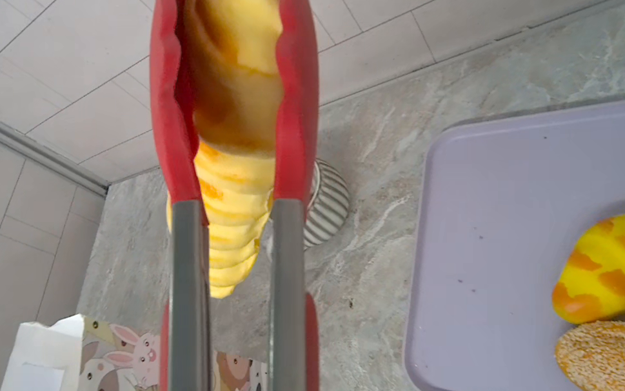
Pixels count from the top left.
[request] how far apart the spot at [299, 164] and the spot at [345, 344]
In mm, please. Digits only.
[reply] 418
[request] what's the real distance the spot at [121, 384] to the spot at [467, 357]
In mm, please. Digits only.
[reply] 307
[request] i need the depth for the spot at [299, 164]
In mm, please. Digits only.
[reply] 104
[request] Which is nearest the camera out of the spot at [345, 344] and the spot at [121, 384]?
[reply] spot at [121, 384]
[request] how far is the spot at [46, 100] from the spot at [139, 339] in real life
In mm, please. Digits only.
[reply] 550
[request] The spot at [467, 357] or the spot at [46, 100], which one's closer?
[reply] spot at [467, 357]
